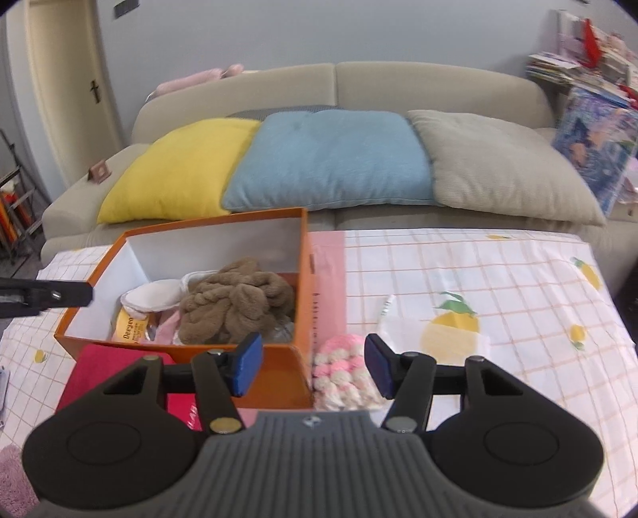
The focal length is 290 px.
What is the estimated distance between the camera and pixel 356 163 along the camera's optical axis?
52.5cm

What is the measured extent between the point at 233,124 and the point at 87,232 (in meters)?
0.55

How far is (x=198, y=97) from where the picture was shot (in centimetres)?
106.8

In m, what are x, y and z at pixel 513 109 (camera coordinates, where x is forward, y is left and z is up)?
(0.897, -0.819, 0.658)

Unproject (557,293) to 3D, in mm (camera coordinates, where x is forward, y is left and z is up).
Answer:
(350, -378, -38)

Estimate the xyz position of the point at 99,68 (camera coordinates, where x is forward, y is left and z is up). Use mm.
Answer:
(1759, 2022, 1886)

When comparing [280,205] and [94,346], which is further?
[280,205]

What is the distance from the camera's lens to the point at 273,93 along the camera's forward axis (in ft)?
3.37

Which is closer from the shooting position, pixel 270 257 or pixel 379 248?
pixel 270 257

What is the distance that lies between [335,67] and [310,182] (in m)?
0.79

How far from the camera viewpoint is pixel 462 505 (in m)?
0.03

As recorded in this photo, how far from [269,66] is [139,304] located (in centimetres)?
120.8

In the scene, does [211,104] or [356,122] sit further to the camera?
[211,104]

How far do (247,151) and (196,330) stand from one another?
1.612 feet

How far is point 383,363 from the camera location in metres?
0.10

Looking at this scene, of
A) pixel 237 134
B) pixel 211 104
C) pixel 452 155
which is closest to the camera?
pixel 452 155

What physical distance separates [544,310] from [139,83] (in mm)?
1806

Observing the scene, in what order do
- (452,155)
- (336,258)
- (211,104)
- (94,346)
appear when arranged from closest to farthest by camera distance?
(94,346) → (336,258) → (452,155) → (211,104)

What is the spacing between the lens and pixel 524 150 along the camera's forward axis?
1.652 feet

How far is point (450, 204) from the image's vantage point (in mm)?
494

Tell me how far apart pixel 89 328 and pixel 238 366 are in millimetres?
335

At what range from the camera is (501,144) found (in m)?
0.52

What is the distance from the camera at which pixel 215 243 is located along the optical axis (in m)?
0.41
